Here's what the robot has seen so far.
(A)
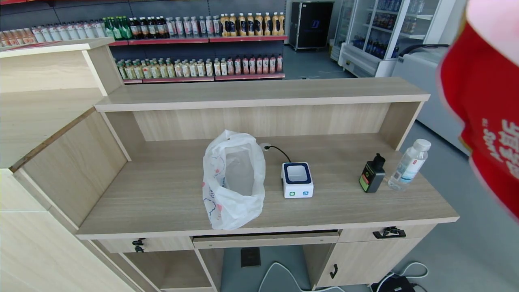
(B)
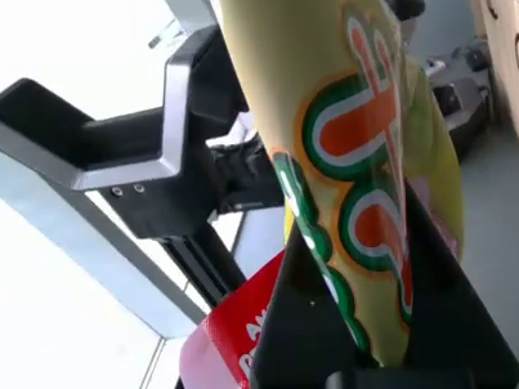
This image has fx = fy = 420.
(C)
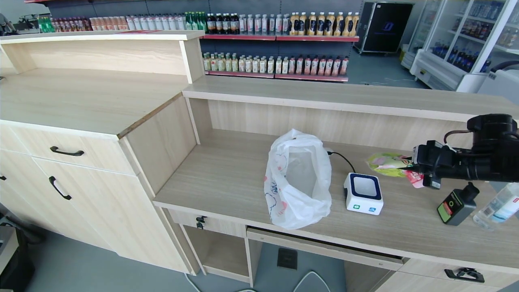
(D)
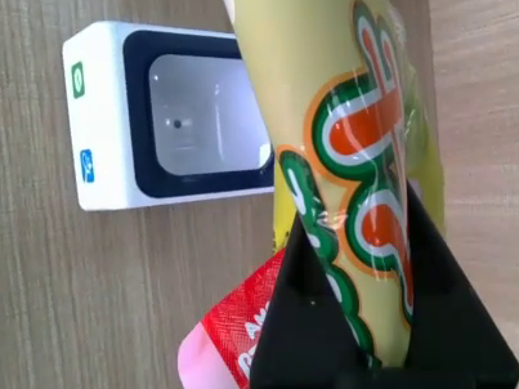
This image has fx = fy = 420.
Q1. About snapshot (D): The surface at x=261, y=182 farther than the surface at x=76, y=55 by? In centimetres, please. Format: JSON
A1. {"result_cm": 5.5}

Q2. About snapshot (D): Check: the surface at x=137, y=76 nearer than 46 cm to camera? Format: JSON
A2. {"result": true}

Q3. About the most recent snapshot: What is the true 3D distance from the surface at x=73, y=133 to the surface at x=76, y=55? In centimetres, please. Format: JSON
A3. {"result_cm": 4.3}

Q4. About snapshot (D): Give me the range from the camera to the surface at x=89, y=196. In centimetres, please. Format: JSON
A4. {"result_cm": 25.8}

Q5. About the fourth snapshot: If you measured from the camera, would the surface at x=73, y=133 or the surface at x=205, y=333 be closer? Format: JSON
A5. {"result": "surface at x=205, y=333"}

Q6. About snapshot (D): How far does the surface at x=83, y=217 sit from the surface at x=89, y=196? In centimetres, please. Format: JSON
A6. {"result_cm": 1.3}

